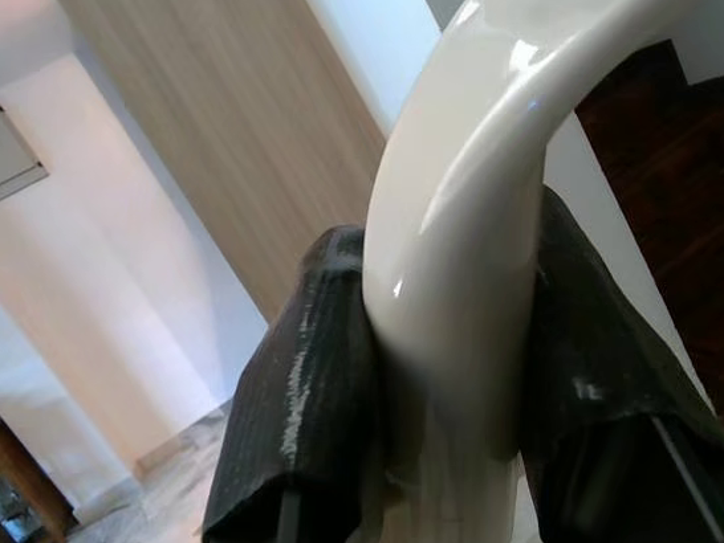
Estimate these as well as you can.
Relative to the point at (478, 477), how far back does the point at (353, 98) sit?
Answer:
My estimate is 40.5 inches.
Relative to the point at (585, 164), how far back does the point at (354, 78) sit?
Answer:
My estimate is 10.4 inches.
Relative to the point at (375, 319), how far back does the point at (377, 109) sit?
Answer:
My estimate is 39.7 inches.
